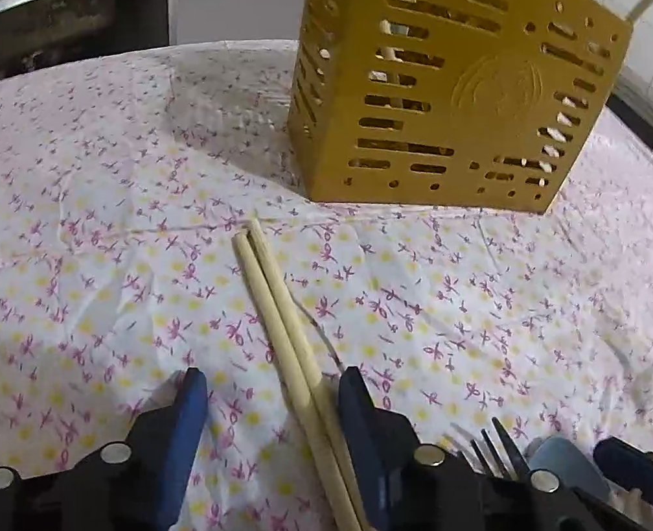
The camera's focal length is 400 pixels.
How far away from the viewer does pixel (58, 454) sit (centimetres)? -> 9.1 centimetres
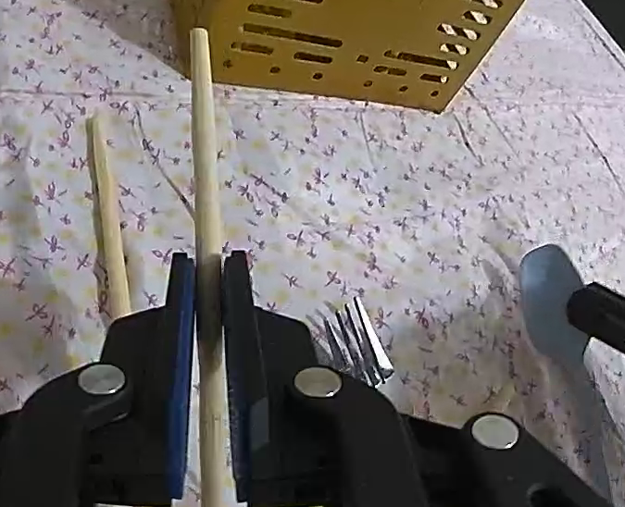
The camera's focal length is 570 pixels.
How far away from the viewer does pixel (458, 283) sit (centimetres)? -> 25.0 centimetres
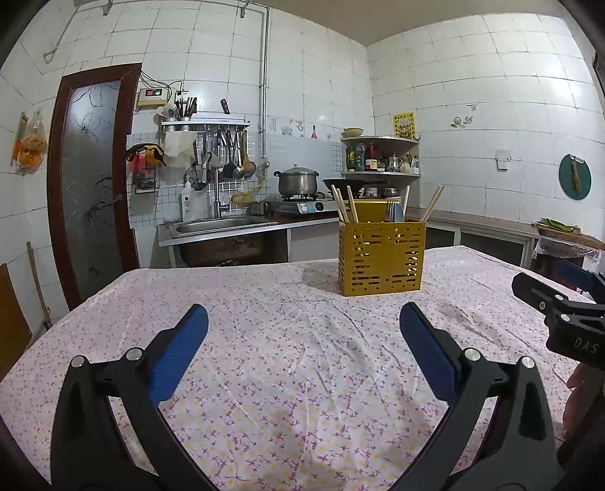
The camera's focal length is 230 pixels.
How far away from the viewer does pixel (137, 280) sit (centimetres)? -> 44.2 centimetres
